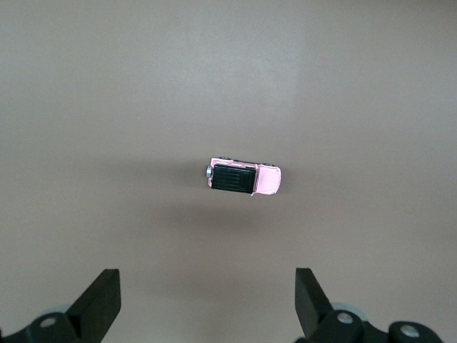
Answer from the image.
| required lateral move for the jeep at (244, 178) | Right. |
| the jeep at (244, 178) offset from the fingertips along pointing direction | 13 inches. |
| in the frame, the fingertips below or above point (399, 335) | Above. |
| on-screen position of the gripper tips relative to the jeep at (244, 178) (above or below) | Below. |
